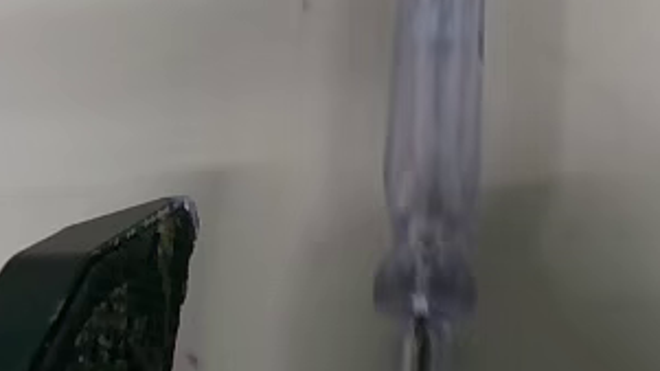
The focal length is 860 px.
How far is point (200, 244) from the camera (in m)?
0.109
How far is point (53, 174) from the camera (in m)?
0.114
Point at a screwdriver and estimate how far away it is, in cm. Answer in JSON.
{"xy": [424, 284], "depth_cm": 10.0}
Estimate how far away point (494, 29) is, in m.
0.124
